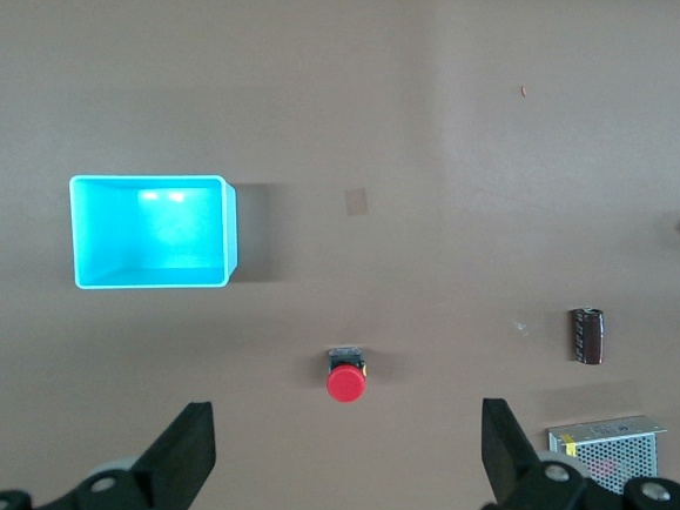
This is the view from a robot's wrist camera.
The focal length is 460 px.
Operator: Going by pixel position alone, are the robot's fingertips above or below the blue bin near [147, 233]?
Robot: Below.
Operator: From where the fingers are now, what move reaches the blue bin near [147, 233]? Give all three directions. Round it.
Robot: Left 25 centimeters, up 4 centimeters and forward 34 centimeters.
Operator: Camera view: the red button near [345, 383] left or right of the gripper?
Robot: Left.
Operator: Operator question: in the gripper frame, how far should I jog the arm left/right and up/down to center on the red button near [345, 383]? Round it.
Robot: Left 2 centimeters and down 11 centimeters.
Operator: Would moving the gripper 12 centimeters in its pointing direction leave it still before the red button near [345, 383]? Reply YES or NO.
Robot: YES.
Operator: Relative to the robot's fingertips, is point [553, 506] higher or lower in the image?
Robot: Lower.
